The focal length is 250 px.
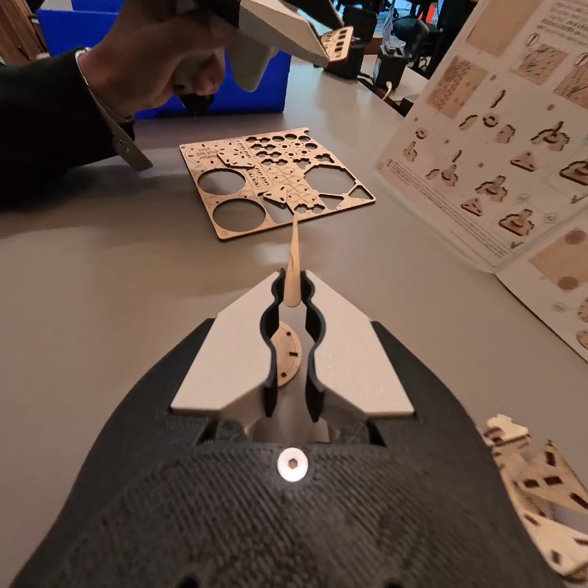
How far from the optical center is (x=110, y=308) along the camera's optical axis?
18.7 cm

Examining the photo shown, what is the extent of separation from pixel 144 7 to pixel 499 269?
0.358 m

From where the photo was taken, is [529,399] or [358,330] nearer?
[358,330]

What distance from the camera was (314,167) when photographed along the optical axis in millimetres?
317

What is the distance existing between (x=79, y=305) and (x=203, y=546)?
0.689 feet

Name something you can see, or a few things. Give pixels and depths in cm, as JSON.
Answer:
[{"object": "tapered wooden stick", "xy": [293, 264], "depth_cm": 15.2}]

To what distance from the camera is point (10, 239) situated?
0.215 metres

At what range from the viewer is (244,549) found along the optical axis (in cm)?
4.0

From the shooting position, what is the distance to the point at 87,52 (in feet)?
0.657

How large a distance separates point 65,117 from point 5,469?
0.265 m

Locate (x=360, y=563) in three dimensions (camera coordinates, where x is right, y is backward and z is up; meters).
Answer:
(0.010, -0.038, -0.042)

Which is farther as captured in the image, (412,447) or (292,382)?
(292,382)

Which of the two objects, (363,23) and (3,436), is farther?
(363,23)

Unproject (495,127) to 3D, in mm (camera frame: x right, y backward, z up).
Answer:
(174, -213, 144)

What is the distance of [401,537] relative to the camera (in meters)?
0.041

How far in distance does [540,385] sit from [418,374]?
0.185 metres

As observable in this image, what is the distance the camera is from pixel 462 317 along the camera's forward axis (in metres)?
0.210

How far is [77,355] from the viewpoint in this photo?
16.6 cm
